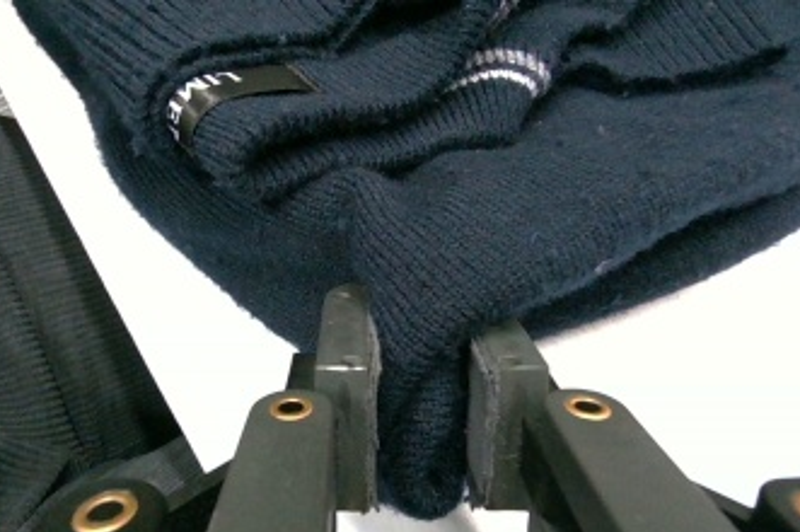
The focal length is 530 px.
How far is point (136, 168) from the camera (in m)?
0.127
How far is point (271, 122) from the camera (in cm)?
9.0
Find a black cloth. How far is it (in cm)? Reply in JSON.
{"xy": [8, 397], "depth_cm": 20.9}
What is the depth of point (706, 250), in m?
0.131
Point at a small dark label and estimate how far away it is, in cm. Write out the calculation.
Pixel: (223, 85)
Edges: (169, 122), (288, 68)
Size in the image = √((288 − 169)² + (122 − 68)²) = 131 px
Physical size ≈ 2.4 cm
Depth = focal length × physical size ÷ size in the image = 530 × 2.4 ÷ 131 = 9.7 cm
